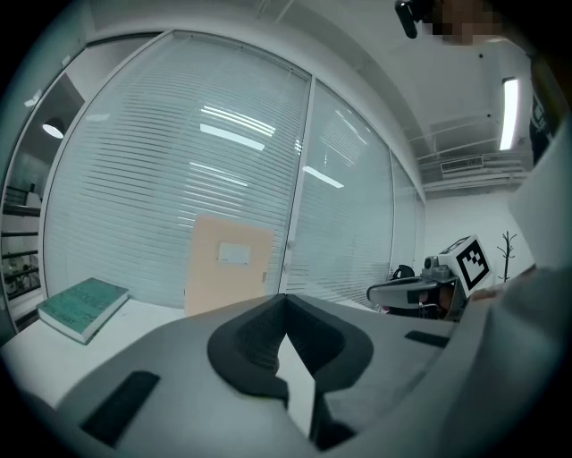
sensor-to-folder @ <228, 264> distance ... 36.6 cm.
sensor-to-surface at <322, 111> distance ... 69.1 cm.
lens-to-surface at <371, 279> distance ... 92.4 cm.
viewer distance to the surface at <322, 258> ... 66.4 cm.
